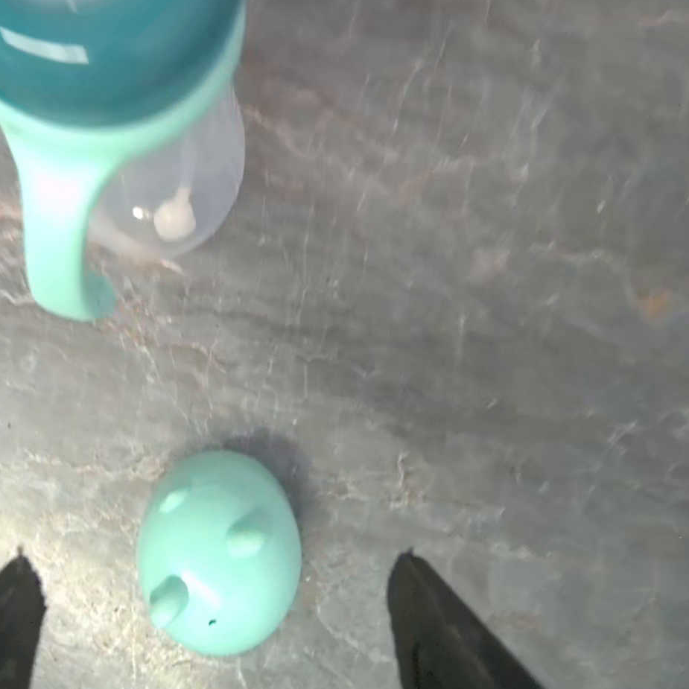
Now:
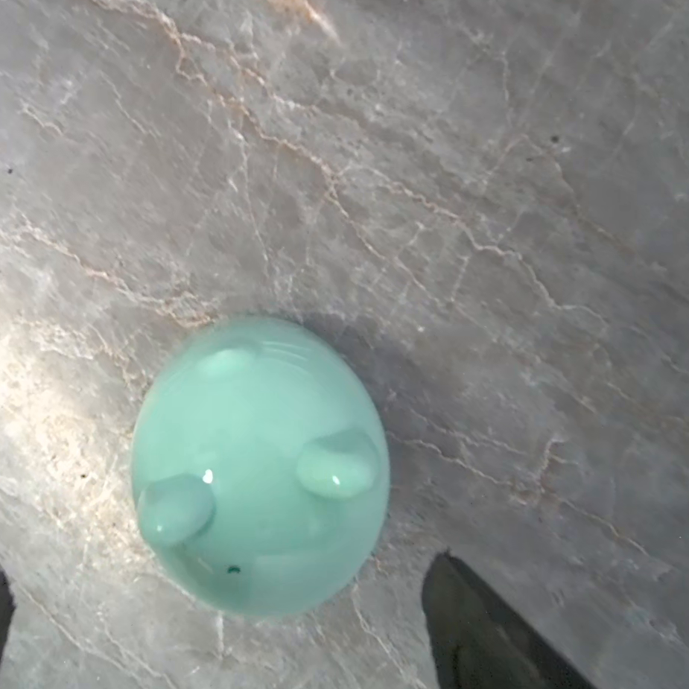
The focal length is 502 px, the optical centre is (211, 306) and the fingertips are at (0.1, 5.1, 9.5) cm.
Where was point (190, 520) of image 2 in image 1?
[177, 603]
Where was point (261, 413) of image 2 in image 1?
[198, 524]
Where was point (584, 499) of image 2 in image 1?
[434, 487]
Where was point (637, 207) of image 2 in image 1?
[389, 299]
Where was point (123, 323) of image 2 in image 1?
[110, 494]
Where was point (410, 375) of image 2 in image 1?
[300, 453]
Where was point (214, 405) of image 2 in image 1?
[172, 530]
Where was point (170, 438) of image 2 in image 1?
[155, 557]
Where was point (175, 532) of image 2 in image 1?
[171, 614]
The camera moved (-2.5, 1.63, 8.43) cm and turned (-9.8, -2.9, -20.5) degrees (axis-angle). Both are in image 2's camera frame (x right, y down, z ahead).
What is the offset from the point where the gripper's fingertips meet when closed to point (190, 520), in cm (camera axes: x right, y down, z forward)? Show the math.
In image 1: (177, 603)
Lens distortion: small, but non-square pixels can throw off triangulation
Depth by eye ≈ 9.8 cm
Right of the camera ≈ -0.4 cm
Down from the camera ≈ 3.9 cm
From the fingertips = (right, down, depth) - fingertips = (-0.4, 3.9, 9.8) - (0.1, 5.1, 9.5) = (-0.5, -1.2, 0.3) cm
Between the fingers? maybe
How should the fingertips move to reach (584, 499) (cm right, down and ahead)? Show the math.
In image 1: (434, 487)
Lens distortion: small
Without the rotation = (434, 487) rotated by (9.8, 2.9, 20.5) degrees = (390, 466)
Parallax in x = 390 - 584 = -194 px
Pixels from centre = 390 - 211 = 179 px
Depth = (focal length × move right - pixels from centre × move ahead) / parallax = (502 × (-2.5) - 179 × 8.43) / (-194) = (-1255 - 1508.97) / (-194) = -2763.97 / (-194) = 14.2 cm
Right of the camera ≈ 10.5 cm
Down from the camera ≈ 5.2 cm
From the fingertips = (right, down, depth) - fingertips = (10.5, 5.2, 14.2) - (0.1, 5.1, 9.5) = (10.4, 0.1, 4.7) cm
Between the fingers? no
